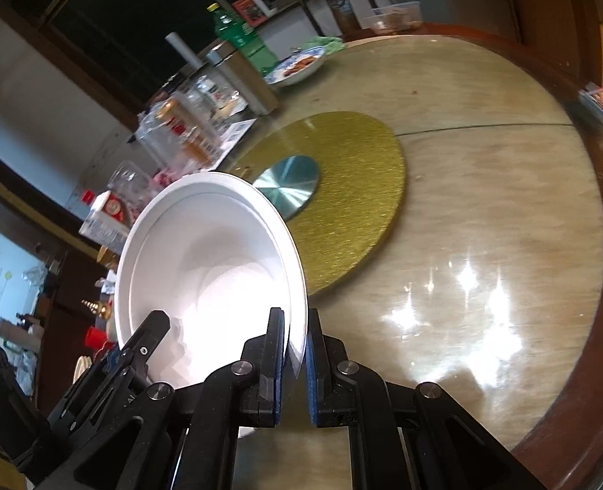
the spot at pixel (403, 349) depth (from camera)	0.202 m
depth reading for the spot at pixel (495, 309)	0.175 m
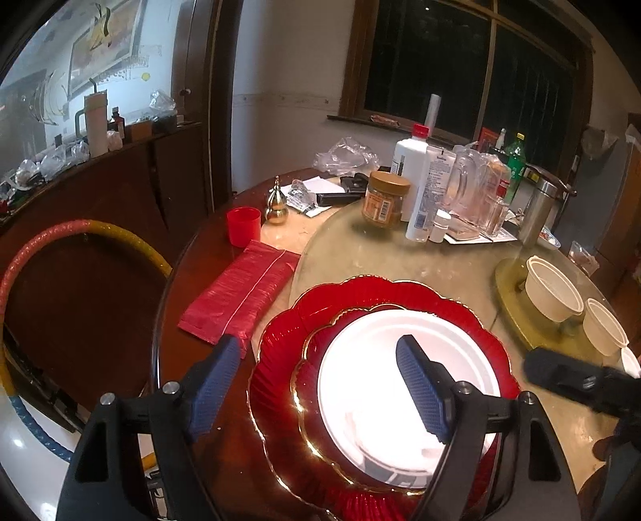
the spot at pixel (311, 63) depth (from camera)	1.144 m
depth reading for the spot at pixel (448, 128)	1.267 m
